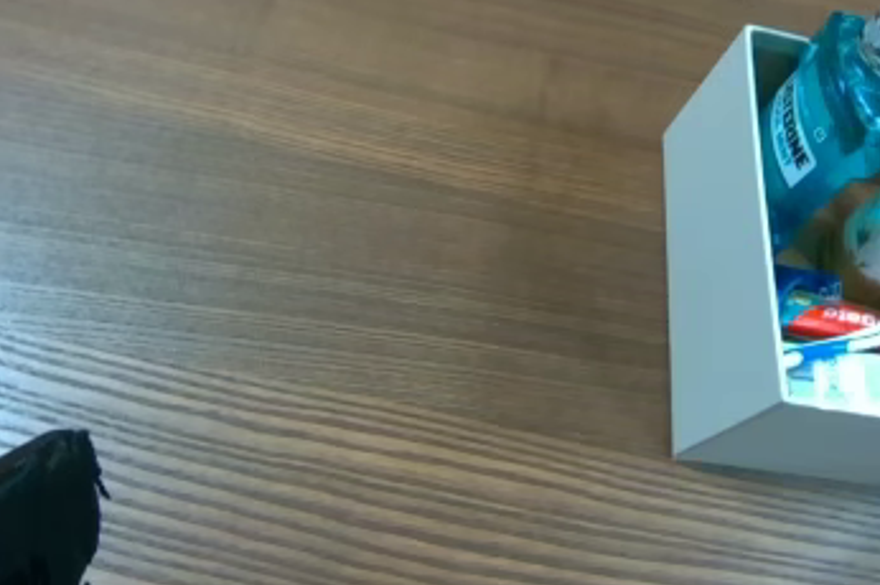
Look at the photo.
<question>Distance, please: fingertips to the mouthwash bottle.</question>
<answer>12.0 inches</answer>
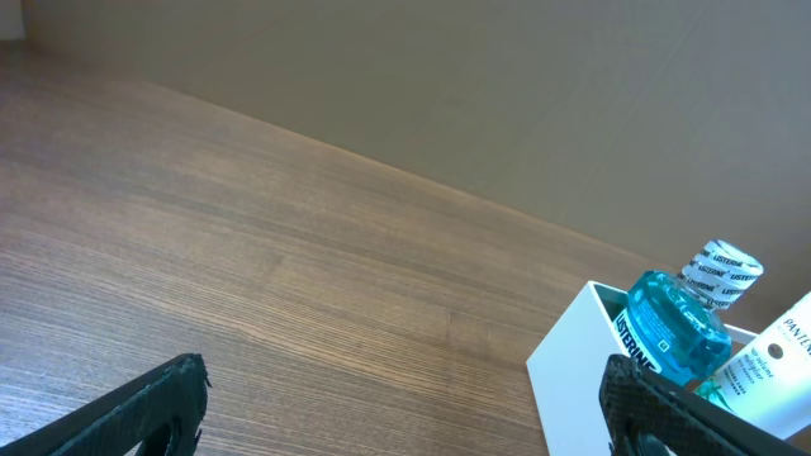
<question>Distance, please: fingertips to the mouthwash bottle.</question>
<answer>9.4 inches</answer>
